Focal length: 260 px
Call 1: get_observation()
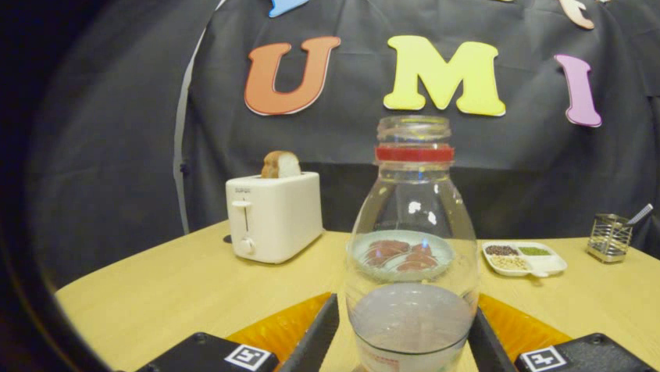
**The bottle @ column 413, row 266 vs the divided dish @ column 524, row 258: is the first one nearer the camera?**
Yes.

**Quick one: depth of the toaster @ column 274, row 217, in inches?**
It's about 16.5 inches away.

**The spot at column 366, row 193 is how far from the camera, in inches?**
Its depth is about 26.3 inches.

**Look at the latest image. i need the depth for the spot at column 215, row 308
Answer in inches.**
Close to 10.7 inches.

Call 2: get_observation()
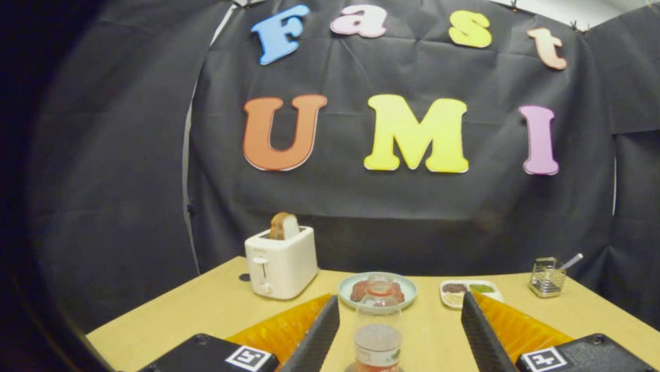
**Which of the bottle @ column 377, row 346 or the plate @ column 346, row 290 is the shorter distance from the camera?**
The bottle sits closer.

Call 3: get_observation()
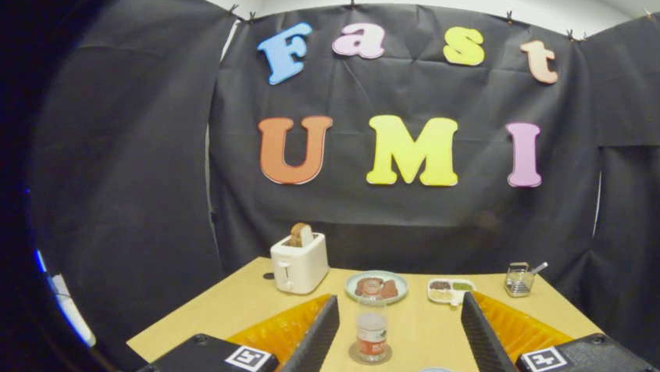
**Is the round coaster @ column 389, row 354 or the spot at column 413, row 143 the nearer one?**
It's the round coaster @ column 389, row 354.

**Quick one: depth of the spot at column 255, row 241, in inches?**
The spot at column 255, row 241 sits about 43.9 inches away.

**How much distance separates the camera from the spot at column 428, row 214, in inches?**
Maybe 35.5 inches.

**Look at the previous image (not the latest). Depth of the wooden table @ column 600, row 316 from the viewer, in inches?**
9.5 inches.

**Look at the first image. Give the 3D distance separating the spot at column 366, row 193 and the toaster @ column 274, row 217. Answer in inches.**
Just about 12.3 inches.

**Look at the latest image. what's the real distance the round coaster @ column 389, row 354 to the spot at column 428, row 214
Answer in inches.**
Close to 24.5 inches.

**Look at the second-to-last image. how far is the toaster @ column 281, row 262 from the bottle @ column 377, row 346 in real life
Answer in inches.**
Roughly 14.1 inches in a straight line.

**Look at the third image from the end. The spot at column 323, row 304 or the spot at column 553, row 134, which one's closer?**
The spot at column 323, row 304 is in front.

